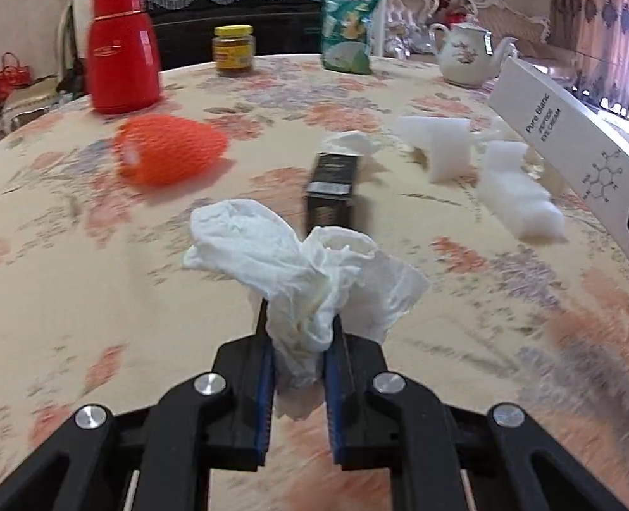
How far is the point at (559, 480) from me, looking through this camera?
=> 5 cm
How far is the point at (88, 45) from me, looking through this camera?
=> 51 cm
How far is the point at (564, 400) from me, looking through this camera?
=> 19 cm
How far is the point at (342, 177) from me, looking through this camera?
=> 32 cm
